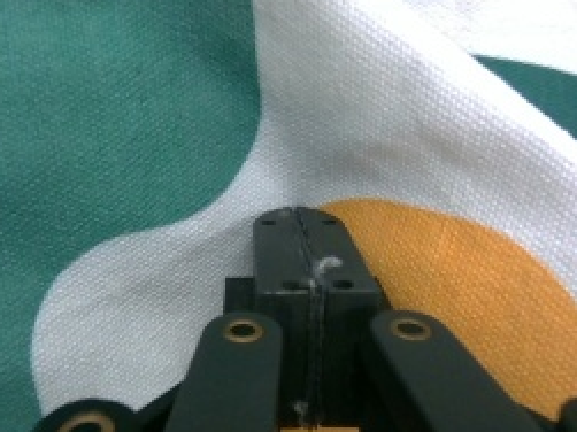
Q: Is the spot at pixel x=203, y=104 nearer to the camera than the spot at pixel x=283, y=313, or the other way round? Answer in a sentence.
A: Of the spot at pixel x=283, y=313 and the spot at pixel x=203, y=104, the camera is closer to the spot at pixel x=283, y=313.
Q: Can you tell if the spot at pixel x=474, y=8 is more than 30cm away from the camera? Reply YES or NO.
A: NO.
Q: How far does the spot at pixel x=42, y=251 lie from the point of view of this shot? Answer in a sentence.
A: The spot at pixel x=42, y=251 lies at roughly 11.5cm from the camera.
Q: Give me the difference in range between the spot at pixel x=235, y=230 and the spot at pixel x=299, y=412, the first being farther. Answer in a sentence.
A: The depth of the spot at pixel x=235, y=230 exceeds that of the spot at pixel x=299, y=412 by 4.5cm.
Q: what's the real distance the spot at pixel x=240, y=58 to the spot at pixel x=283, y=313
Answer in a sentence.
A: The spot at pixel x=283, y=313 lies at a distance from the spot at pixel x=240, y=58 of about 8.1cm.
